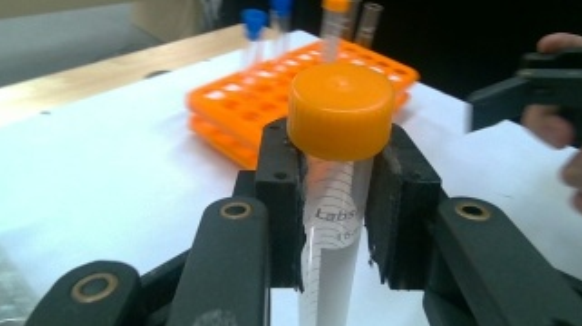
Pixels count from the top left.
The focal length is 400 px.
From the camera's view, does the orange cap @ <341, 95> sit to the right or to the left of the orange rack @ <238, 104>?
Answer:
Right
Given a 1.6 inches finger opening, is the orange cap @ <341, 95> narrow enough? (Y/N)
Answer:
Y
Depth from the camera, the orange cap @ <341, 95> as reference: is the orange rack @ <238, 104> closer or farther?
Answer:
Farther
